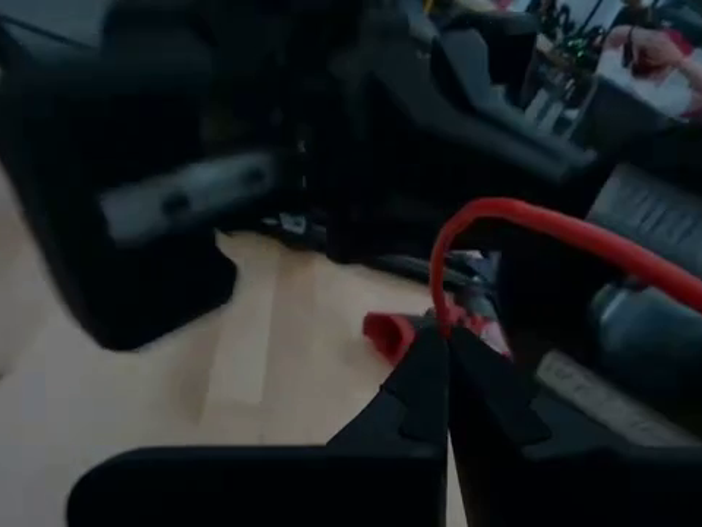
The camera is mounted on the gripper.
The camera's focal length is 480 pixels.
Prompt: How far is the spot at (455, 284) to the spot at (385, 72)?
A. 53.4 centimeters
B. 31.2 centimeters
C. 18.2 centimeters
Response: A

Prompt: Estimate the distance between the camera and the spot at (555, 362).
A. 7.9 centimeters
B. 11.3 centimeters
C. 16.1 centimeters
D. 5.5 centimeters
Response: B

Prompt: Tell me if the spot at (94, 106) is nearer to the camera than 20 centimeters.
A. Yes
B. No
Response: A

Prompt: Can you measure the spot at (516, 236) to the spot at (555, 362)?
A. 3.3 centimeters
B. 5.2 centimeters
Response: A

